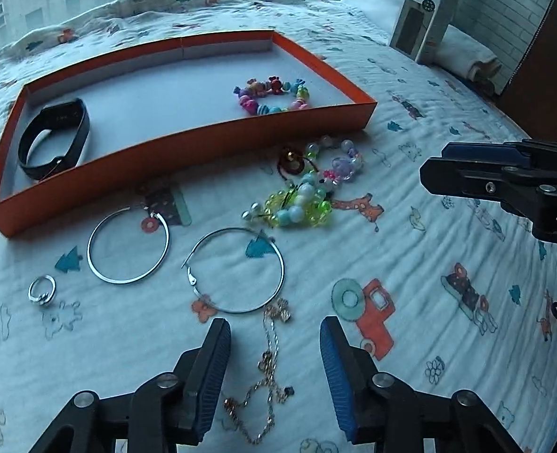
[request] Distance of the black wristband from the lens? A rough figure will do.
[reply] Around 7 in.
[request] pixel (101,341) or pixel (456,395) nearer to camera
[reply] Pixel (456,395).
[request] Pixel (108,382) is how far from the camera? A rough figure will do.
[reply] Around 4 in.
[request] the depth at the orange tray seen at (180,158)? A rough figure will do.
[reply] Around 7 in.
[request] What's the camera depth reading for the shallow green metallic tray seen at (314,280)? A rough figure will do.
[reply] There isn't a shallow green metallic tray in this view.
